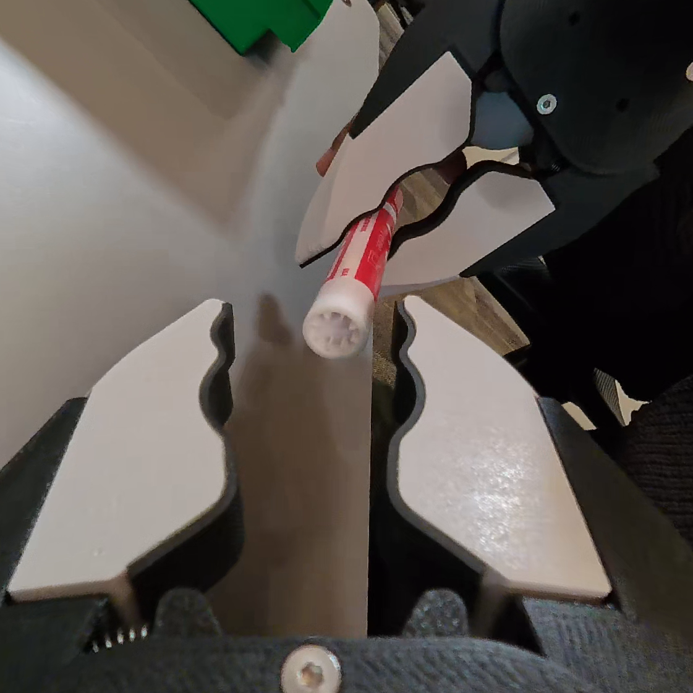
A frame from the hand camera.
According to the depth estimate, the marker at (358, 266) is 154 millimetres from the camera.
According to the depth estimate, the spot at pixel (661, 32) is 151 millimetres from the camera.
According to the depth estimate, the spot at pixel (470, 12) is 154 millimetres from the camera.
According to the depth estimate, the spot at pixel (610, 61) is 155 millimetres from the camera.
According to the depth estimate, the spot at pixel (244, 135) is 258 millimetres from the camera.
